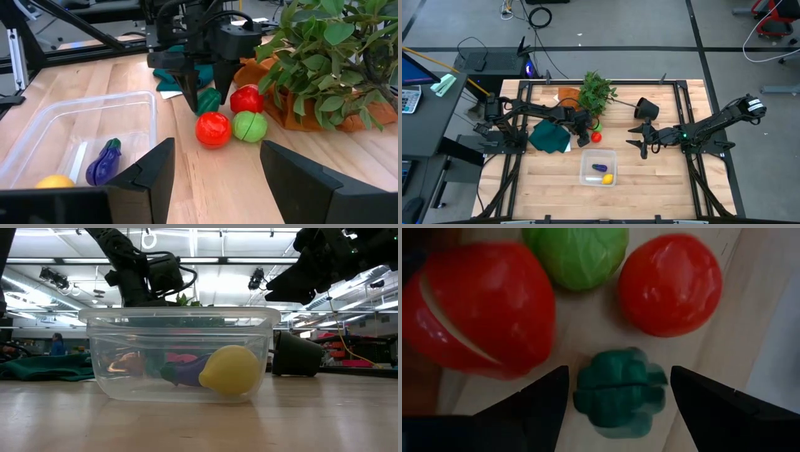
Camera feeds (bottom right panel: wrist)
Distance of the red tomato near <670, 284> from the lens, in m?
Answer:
Somewhere near 0.094 metres.
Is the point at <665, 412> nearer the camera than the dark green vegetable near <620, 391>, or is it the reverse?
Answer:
The dark green vegetable near <620, 391> is in front.
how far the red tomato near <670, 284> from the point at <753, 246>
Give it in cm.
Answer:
~11.2 centimetres
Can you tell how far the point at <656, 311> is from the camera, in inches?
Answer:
The camera is 4.0 inches from the point at <656, 311>.
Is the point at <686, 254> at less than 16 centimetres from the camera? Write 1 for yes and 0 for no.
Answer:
1
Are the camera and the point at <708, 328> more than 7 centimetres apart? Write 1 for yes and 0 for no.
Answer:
1
